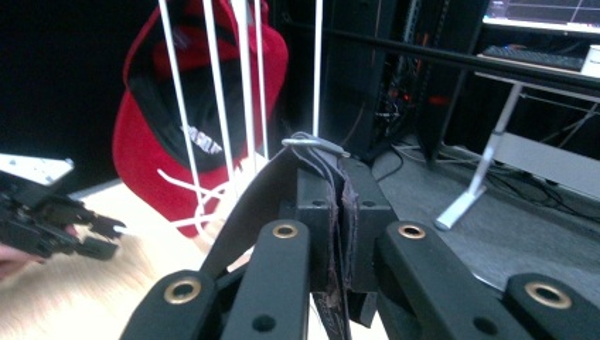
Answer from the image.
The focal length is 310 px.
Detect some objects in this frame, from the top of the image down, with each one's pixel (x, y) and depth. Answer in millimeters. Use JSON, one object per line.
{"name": "black keyboard", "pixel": [515, 54], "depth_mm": 1143}
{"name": "red cap", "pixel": [142, 146], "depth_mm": 359}
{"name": "gray metal desk", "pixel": [579, 173], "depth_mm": 1274}

